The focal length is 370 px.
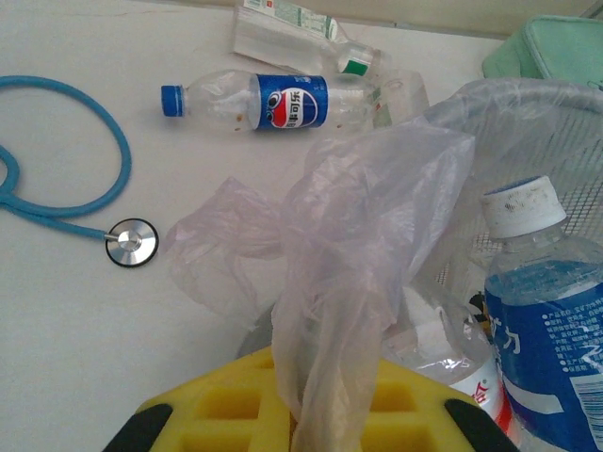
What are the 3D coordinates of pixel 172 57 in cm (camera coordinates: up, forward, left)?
(19.3, 42.4, 14.9)

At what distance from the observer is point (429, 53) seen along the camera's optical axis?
1.878 ft

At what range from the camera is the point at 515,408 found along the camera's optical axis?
168mm

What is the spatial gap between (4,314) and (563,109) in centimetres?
38.8

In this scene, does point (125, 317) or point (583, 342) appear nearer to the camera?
point (583, 342)

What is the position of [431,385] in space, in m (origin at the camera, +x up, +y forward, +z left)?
(-0.030, 0.068, -0.024)

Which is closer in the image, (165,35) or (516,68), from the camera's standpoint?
(165,35)

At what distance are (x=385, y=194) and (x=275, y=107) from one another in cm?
31.8

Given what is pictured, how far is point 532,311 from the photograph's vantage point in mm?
150

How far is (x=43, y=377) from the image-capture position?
0.286 metres

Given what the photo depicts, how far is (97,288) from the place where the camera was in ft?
1.044

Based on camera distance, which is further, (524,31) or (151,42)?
(524,31)

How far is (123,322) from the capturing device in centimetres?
31.6

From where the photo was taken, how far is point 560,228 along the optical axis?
0.158 m

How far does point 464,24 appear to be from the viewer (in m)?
0.644

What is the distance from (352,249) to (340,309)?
16mm

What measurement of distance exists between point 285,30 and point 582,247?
14.98 inches

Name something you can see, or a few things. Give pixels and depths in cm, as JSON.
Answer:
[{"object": "blue stethoscope", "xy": [132, 243], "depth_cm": 33.6}, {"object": "blue-capped Pepsi bottle", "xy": [284, 100], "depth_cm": 38.5}, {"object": "thin plastic bag", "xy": [363, 217], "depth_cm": 8.8}, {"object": "green-capped bottle", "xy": [301, 28], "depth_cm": 42.5}]
